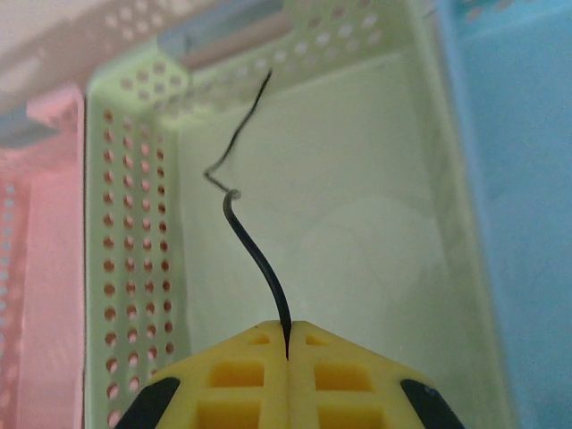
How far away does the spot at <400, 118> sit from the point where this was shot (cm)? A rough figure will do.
22cm
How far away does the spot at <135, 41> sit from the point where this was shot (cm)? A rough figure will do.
29cm
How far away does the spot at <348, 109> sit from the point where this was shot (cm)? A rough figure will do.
24cm
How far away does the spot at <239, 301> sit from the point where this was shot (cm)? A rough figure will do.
25cm
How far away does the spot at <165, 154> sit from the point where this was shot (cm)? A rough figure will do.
29cm
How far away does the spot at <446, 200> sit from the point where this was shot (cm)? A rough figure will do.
19cm
